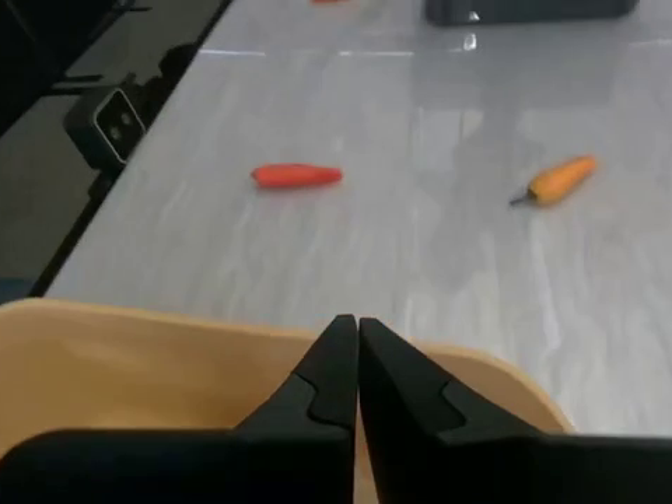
Query: Pick the nearer of pixel column 643, row 62 and pixel column 660, row 321.
A) pixel column 660, row 321
B) pixel column 643, row 62
Result: A
Query: Estimate the camera's range to pixel column 378, row 157.
A) 316 millimetres
B) 155 millimetres
Result: A
Query: Pixel column 465, row 84 is how far from the camera?
A) 768 millimetres
B) 362 millimetres
Result: B
